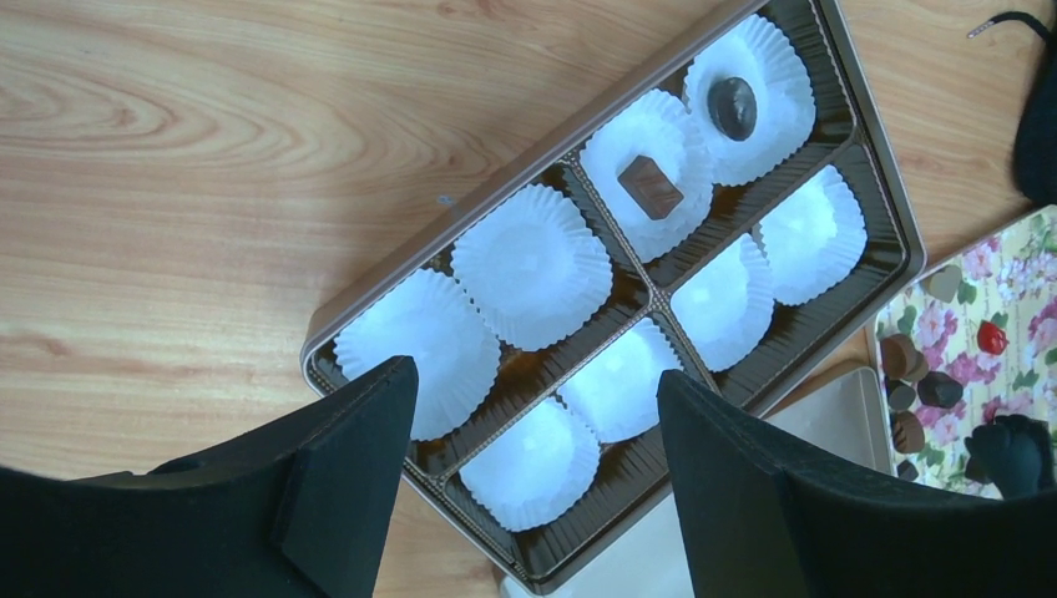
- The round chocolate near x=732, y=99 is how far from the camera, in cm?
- about 30.6 cm
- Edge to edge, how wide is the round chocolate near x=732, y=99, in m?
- about 0.026 m
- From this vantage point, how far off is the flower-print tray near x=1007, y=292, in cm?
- about 44.7 cm
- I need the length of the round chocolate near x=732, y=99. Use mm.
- about 37 mm
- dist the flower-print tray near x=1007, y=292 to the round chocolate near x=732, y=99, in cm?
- about 33.4 cm
